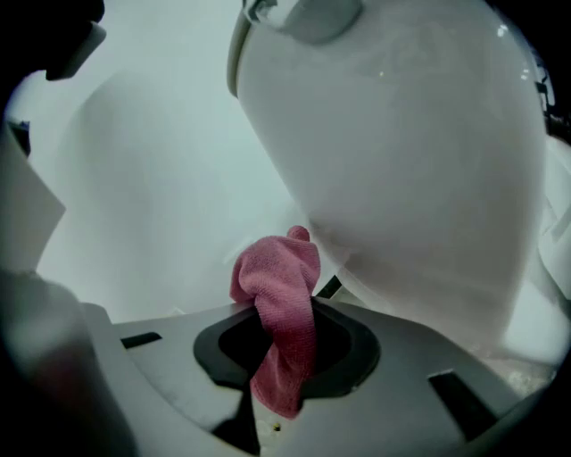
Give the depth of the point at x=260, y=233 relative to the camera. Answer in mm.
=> That's 296 millimetres.
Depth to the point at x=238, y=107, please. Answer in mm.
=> Roughly 208 millimetres from the viewpoint.
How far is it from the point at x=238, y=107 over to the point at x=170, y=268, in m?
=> It comes to 0.353 metres.
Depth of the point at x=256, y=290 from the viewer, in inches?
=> Depth: 3.4 inches.
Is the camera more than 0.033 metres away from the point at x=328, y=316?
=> yes
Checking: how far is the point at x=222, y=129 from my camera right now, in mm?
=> It's about 209 millimetres away.
